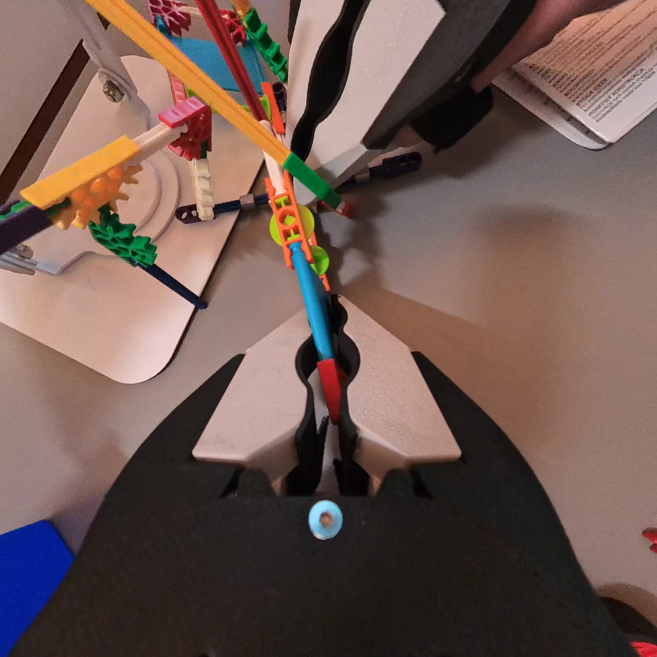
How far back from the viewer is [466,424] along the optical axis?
71 mm

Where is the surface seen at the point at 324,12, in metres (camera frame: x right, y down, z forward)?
(-0.001, -0.115, 0.101)

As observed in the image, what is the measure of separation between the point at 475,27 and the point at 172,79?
135 millimetres

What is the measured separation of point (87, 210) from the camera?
0.095 meters

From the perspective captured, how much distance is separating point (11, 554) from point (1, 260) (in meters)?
0.164

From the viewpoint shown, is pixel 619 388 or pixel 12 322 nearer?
pixel 619 388

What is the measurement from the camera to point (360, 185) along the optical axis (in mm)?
178

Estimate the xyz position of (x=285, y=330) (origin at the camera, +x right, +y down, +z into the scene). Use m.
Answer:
(-0.016, 0.001, 0.106)

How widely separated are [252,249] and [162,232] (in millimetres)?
66

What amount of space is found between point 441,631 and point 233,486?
4.2 centimetres

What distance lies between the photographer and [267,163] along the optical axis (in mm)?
116

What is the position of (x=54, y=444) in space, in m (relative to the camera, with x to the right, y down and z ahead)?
(-0.178, 0.075, 0.179)

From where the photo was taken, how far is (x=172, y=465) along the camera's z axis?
0.062 meters

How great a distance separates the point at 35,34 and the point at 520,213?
42.5 centimetres

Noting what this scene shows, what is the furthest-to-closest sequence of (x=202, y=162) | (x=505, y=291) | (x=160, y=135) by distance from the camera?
(x=505, y=291) → (x=202, y=162) → (x=160, y=135)

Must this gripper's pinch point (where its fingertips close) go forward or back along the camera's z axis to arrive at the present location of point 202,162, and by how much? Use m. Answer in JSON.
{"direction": "back", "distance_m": 0.023}

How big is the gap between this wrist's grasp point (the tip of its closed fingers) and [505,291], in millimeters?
100

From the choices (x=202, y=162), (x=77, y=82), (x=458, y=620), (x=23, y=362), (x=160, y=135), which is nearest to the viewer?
(x=458, y=620)

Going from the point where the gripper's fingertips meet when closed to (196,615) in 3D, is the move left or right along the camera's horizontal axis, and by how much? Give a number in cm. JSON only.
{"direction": "left", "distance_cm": 1.9}

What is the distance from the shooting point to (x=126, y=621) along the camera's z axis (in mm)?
39

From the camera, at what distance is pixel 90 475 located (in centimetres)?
17.3

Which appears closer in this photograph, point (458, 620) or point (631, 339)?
point (458, 620)

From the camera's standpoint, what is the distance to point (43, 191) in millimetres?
82

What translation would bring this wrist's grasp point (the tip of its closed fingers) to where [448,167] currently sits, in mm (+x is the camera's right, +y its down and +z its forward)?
(75, -85, 20)

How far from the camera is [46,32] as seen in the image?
0.242 m

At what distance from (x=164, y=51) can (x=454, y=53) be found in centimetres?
8.0

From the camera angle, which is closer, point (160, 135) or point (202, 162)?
point (160, 135)
